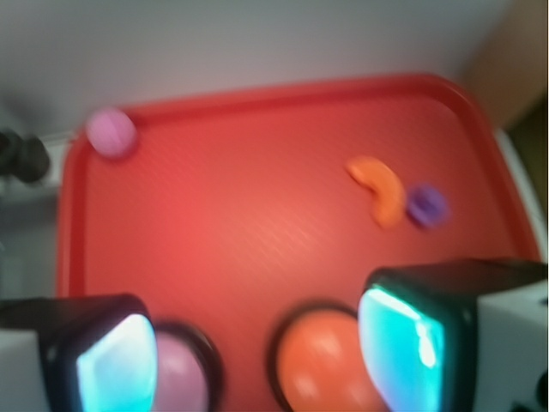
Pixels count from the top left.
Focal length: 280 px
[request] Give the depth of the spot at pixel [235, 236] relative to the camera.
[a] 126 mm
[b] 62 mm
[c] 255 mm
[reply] [c] 255 mm
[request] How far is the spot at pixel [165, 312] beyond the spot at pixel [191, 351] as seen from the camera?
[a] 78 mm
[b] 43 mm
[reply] [b] 43 mm
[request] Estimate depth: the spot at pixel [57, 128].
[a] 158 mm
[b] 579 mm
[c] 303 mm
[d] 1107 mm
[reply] [c] 303 mm
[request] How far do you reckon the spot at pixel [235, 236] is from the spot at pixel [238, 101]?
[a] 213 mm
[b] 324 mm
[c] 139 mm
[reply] [c] 139 mm
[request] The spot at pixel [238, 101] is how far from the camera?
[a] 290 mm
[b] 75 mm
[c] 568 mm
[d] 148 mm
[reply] [a] 290 mm
